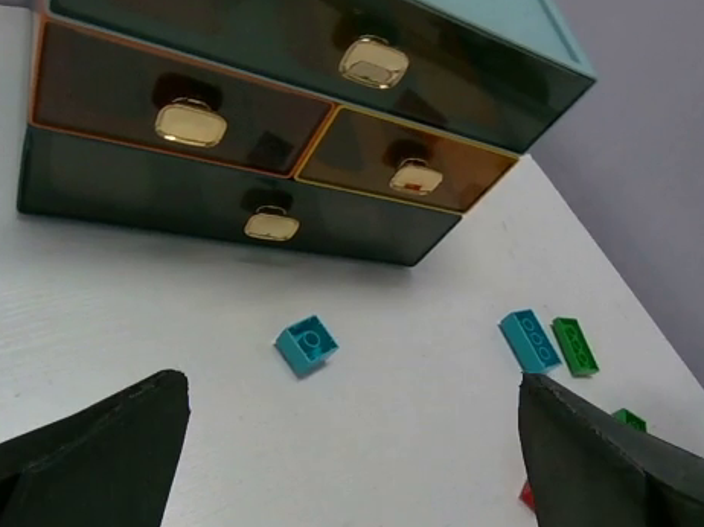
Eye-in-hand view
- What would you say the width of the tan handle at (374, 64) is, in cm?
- Roughly 3.7 cm.
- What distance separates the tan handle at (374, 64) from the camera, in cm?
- 34.6 cm from the camera.
